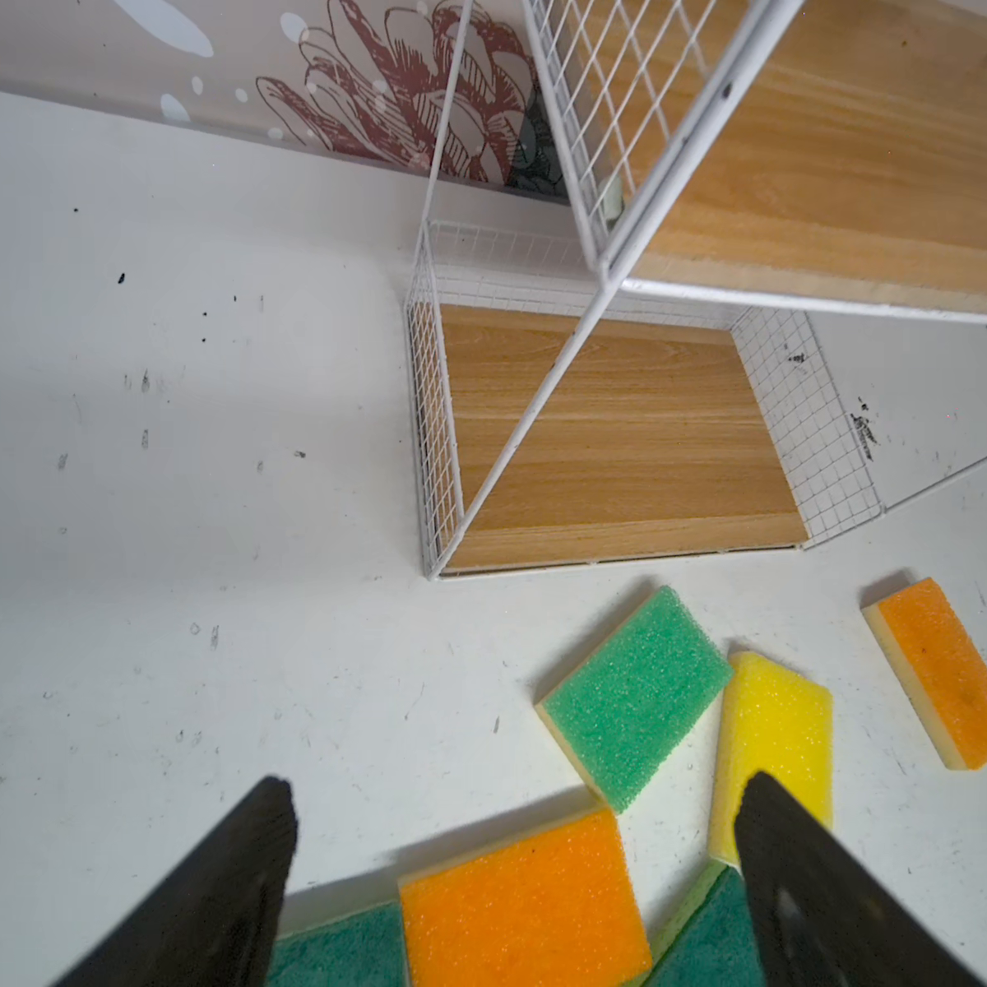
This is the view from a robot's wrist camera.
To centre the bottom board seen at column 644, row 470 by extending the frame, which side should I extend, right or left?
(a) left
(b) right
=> b
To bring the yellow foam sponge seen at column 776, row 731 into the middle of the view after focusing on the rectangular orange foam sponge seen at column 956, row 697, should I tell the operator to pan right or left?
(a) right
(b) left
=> b
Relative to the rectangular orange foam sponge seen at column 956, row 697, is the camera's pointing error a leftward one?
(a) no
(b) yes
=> b
